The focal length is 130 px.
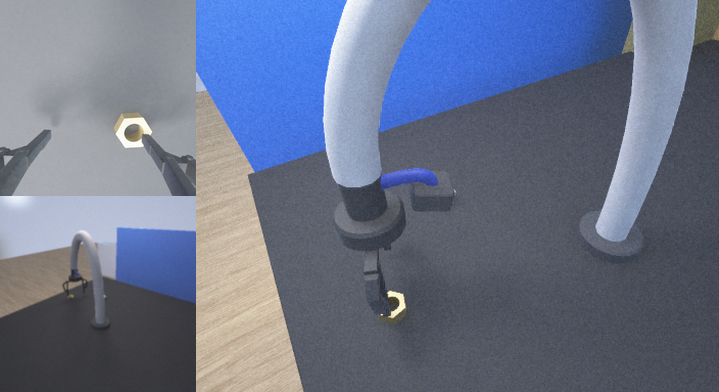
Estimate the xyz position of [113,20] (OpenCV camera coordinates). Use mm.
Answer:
(15, -76, 130)

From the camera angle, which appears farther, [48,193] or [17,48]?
[48,193]

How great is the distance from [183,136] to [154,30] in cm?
12.2

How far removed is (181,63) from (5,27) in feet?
0.599

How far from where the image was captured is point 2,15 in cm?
12.9

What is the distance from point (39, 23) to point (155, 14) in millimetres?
113

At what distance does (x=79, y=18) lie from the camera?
13.0 centimetres

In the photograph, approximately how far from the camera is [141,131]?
0.472ft

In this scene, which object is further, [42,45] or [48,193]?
[48,193]

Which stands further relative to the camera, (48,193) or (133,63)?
(48,193)

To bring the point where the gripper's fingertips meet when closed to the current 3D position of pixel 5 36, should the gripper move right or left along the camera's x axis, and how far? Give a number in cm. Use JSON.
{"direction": "left", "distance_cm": 9.1}

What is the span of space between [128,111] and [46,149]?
10.7cm

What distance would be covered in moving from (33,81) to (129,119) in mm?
108

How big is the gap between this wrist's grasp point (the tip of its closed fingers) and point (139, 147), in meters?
0.059

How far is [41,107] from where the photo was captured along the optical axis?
0.485 feet

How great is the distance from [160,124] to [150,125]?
0.012 metres

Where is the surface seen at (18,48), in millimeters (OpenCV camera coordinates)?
(-81, -51, 135)

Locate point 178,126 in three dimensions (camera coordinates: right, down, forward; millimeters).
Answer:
(93, 32, 152)

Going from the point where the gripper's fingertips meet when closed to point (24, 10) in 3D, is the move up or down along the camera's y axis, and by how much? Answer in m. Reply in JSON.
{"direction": "up", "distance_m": 0.124}

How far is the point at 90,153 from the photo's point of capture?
160 mm

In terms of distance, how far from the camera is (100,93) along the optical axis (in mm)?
145

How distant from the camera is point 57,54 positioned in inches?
5.37

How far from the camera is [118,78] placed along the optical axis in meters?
0.141

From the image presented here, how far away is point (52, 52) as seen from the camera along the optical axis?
0.446ft

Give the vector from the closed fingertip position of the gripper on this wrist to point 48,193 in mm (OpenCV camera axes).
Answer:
(-62, 84, 35)
